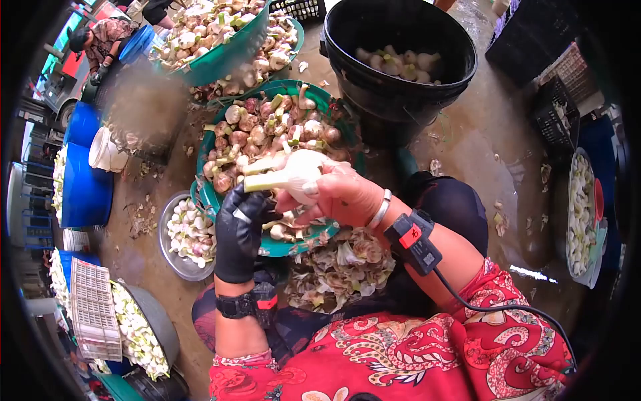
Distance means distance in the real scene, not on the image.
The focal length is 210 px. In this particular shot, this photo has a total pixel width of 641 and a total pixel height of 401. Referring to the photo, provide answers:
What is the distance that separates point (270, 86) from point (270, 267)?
585 mm

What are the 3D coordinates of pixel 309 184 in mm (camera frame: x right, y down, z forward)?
(-10, -9, 211)

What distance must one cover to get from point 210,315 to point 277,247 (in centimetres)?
30.7

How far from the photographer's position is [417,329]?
7.26 inches

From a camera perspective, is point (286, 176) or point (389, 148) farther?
point (389, 148)

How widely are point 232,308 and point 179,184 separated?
2.794 ft

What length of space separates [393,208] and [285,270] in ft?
1.810

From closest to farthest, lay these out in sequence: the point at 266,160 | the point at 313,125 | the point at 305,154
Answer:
1. the point at 305,154
2. the point at 266,160
3. the point at 313,125

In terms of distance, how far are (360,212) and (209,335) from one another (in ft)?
1.103

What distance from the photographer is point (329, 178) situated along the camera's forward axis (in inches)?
8.45

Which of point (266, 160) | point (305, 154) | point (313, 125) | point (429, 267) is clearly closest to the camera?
point (429, 267)

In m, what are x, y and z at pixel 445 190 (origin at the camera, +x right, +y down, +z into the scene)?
(0.198, -0.005, 0.279)

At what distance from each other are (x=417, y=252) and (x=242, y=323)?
25.6 centimetres

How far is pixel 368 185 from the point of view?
0.232m

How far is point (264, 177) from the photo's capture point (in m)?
0.227

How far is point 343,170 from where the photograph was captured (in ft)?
0.820

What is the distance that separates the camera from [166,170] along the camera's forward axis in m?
0.828

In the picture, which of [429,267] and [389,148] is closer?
[429,267]

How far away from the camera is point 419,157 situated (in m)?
0.672

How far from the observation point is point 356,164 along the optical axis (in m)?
0.549

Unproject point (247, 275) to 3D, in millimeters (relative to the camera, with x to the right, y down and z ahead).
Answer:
(-105, 120, 271)

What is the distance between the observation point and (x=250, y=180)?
22.5 cm
